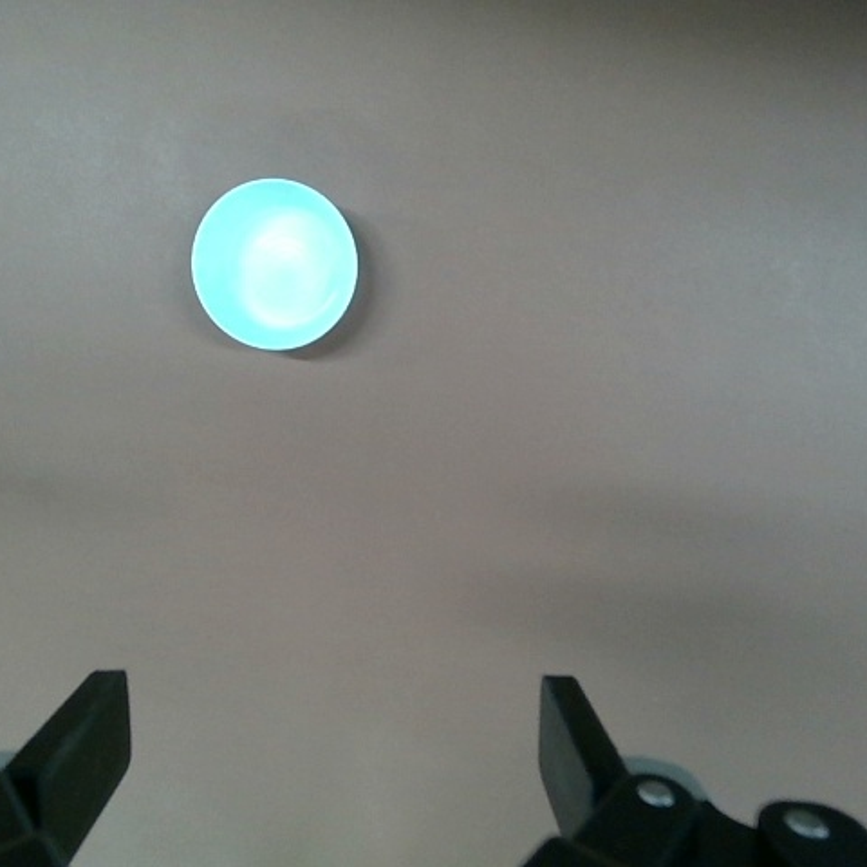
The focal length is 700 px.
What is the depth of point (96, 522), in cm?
58.8
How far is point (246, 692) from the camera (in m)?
0.609
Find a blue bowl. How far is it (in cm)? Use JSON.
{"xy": [271, 253], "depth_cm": 53.8}
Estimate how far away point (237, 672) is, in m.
0.607
